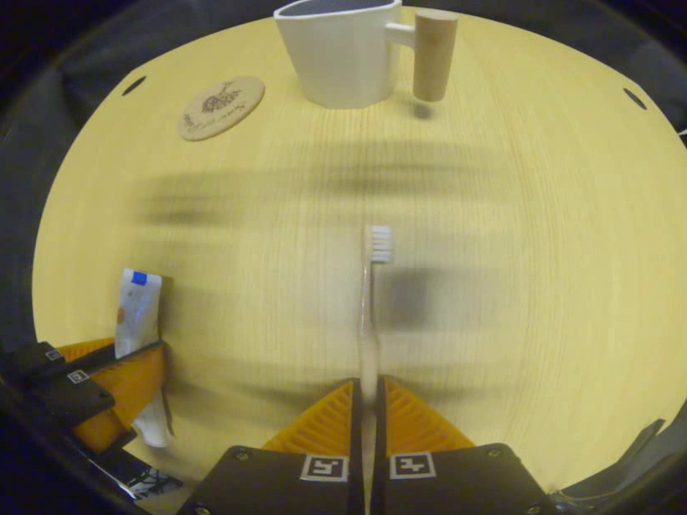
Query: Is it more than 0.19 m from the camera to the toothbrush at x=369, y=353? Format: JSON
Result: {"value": false}
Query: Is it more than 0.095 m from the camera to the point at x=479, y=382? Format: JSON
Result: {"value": true}
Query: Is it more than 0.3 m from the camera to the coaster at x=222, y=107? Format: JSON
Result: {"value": false}
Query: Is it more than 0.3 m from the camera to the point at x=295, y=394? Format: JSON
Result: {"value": false}
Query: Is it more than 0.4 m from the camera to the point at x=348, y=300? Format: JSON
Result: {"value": false}
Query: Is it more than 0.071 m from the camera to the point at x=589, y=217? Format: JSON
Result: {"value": true}
